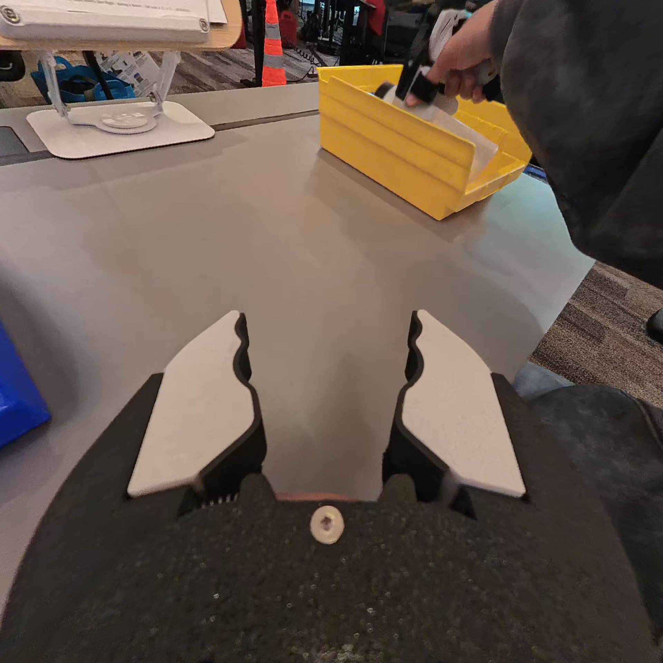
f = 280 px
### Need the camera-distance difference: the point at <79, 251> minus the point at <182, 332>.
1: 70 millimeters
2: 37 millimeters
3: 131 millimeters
2: 37 millimeters

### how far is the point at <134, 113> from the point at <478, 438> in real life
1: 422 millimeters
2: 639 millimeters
2: 639 millimeters

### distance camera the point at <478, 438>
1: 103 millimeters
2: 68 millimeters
2: 68 millimeters

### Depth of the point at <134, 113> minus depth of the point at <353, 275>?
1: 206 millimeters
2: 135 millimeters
2: 135 millimeters

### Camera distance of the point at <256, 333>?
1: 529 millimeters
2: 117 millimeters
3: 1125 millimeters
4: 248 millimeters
4: 248 millimeters

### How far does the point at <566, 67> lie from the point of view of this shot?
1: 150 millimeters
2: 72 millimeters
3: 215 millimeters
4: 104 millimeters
3: 215 millimeters

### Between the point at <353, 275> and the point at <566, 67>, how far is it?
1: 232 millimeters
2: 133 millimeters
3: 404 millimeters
1: 232 millimeters

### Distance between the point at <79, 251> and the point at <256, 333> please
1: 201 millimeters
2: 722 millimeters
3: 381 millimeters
1: 201 millimeters

